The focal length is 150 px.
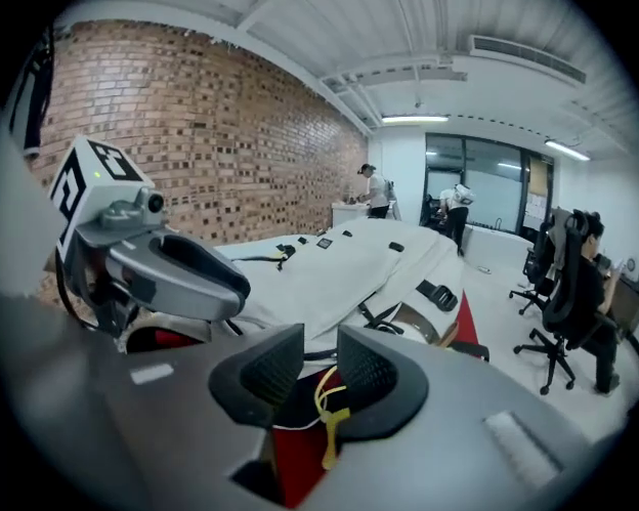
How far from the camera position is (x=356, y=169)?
2871 millimetres

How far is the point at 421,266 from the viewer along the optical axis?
0.693ft

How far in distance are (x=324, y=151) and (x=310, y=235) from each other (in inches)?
48.17

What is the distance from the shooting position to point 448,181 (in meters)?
2.69

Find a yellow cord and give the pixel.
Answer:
(326,416)

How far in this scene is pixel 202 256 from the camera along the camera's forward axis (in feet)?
0.40

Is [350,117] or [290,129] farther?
[350,117]

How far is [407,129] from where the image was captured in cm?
257.3

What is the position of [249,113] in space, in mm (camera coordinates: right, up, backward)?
(-618, 1226, -965)

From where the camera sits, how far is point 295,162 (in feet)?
5.13

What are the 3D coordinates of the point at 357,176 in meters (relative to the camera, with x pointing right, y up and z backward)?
(0.813, 1.672, -2.977)

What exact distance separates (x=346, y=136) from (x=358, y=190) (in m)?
1.19

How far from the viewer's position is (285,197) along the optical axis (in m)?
1.59

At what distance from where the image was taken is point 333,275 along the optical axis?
0.849 ft

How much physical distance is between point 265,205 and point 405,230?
54.82 inches

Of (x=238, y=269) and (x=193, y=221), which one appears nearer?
(x=238, y=269)

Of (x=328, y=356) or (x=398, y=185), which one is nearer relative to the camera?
(x=328, y=356)

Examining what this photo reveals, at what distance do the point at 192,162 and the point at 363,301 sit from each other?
1.32 meters
